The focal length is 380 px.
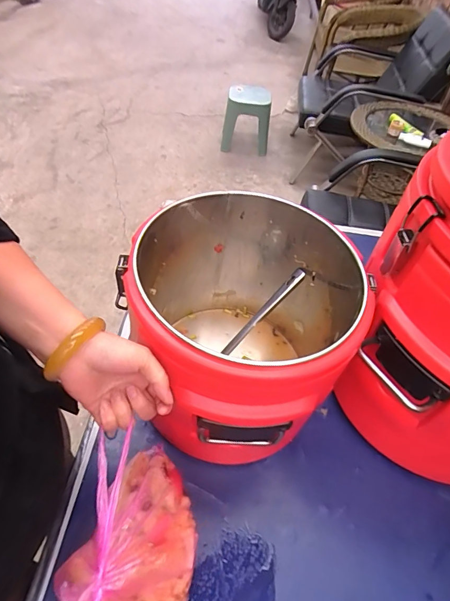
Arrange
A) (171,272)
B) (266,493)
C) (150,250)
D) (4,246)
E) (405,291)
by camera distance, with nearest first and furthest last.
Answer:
(4,246) < (405,291) < (150,250) < (266,493) < (171,272)

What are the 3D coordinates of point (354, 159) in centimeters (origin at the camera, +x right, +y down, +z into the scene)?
(53.4, -58.2, 156.9)

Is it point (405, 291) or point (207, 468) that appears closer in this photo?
point (405, 291)

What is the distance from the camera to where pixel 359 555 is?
52.3 cm

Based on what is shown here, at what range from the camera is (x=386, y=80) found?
2.33m

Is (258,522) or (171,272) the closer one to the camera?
(258,522)

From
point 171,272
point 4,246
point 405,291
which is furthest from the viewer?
point 171,272

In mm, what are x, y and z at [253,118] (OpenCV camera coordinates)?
(186, -1207, 2520)

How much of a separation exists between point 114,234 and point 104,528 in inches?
69.61

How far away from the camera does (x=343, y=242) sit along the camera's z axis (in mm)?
504

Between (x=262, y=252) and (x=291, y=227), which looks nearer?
(x=291, y=227)

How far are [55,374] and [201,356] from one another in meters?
0.14

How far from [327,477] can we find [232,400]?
0.957 feet

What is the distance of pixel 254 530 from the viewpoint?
52.9 cm

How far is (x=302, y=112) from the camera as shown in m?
2.13

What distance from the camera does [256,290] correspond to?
66.9 cm

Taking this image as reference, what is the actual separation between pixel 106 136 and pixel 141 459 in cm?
256.6

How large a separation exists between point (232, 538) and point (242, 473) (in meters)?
0.09

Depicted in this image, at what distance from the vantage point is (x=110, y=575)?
36.2cm

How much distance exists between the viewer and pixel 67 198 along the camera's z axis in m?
2.08

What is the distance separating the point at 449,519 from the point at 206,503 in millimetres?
355

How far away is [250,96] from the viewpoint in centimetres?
242.4

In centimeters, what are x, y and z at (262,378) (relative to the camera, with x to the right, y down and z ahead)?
(3.5, 7.4, 36.4)
